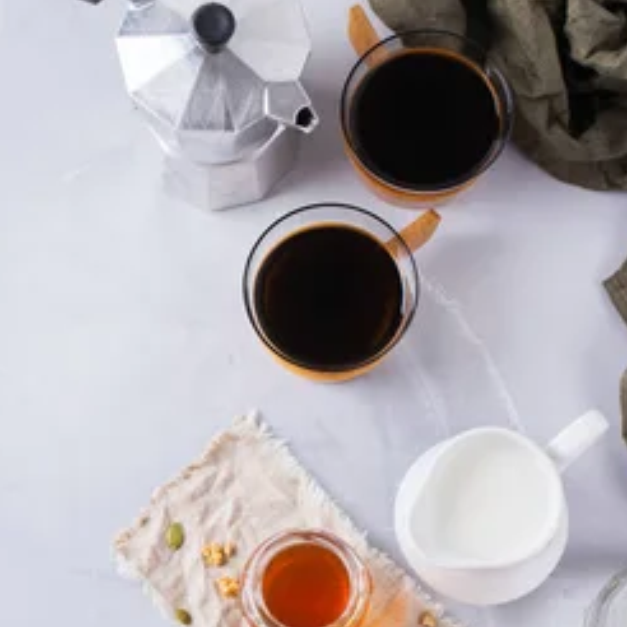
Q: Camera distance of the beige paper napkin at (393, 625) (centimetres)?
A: 113.3 centimetres
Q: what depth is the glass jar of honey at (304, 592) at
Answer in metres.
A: 1.122 metres
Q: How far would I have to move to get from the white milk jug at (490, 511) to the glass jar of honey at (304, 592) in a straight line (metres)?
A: 0.096 metres
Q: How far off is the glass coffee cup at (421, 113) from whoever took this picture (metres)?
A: 1.113 metres
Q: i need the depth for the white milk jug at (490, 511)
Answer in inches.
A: 43.2 inches
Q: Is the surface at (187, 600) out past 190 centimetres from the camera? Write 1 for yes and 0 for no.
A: 0
